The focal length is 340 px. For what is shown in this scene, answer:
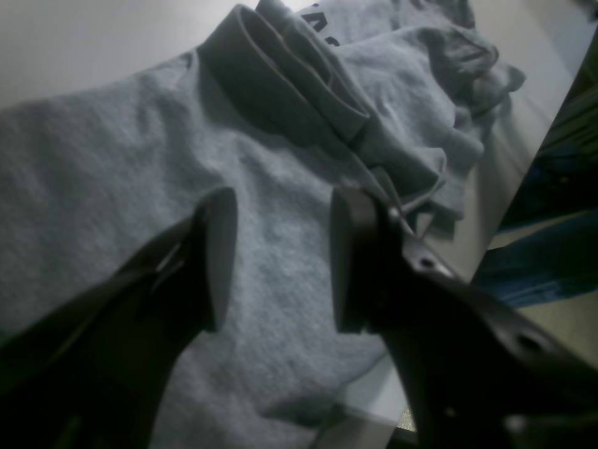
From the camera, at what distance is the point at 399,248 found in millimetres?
87

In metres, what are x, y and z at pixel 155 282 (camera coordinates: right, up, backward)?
(-0.033, -0.013, -0.076)

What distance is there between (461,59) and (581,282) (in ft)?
2.198

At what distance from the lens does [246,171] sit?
190 millimetres

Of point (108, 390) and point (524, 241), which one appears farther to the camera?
point (524, 241)

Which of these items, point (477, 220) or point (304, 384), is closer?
point (304, 384)

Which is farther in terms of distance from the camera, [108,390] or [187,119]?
[187,119]

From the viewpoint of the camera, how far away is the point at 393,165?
8.85 inches

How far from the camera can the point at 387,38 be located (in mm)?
280

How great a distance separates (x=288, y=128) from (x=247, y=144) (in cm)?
3.1

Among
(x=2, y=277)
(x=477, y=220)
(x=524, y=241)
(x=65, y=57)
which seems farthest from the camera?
(x=524, y=241)

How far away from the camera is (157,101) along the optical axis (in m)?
0.179

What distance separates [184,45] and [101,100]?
0.075 m

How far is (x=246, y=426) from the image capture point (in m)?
0.149

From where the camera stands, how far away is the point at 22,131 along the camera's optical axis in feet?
0.479

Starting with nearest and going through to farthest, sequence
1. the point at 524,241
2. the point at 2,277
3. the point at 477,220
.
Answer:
the point at 2,277 < the point at 477,220 < the point at 524,241

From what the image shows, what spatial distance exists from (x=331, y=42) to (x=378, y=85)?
0.176 ft

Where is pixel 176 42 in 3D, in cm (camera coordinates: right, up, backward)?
(-7.7, 11.4, -21.2)

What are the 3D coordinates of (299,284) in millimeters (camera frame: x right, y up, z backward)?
(0, -32, -181)

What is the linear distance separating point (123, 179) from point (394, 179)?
0.163 metres

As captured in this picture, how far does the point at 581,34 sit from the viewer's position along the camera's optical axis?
0.558 meters

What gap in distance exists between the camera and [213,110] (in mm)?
194

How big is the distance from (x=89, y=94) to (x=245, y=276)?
117 millimetres
